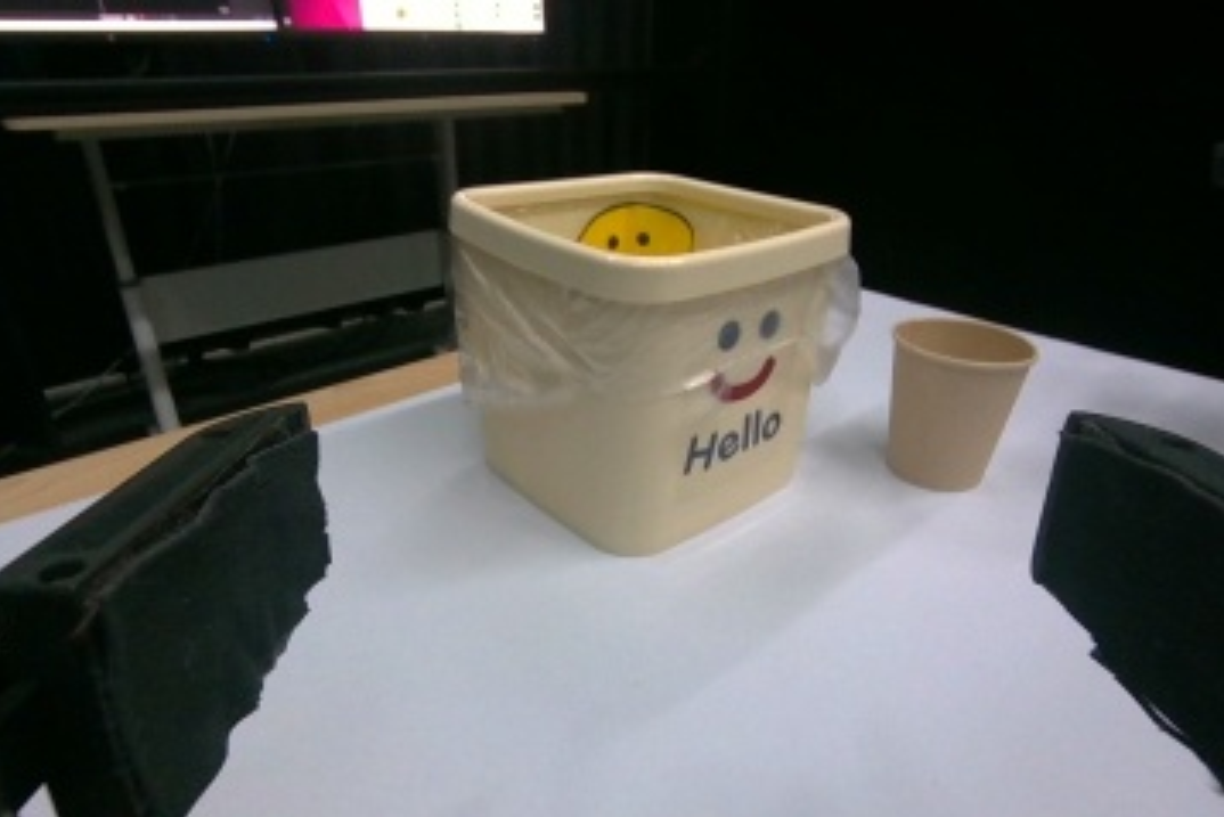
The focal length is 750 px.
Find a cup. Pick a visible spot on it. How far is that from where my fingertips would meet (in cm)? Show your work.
Where the fingertips would meet: at (672, 459), depth ≈ 11.4 cm
Cup: at (931, 435), depth ≈ 40.1 cm
Forward = object depth - fingertip depth = 40.1 - 11.4 = 28.7 cm
Right of the fingertips ≈ 16.5 cm
Down from the fingertips ≈ 0.6 cm
Straight-line distance = sqrt(forward^2 + right^2 + down^2) = sqrt(28.7^2 + 16.5^2 + 0.6^2) = 33.1 cm
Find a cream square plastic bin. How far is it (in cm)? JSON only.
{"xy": [654, 288], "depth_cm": 29.2}
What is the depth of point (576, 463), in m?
0.356
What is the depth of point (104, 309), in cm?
181.5
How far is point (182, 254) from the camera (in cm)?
181.0
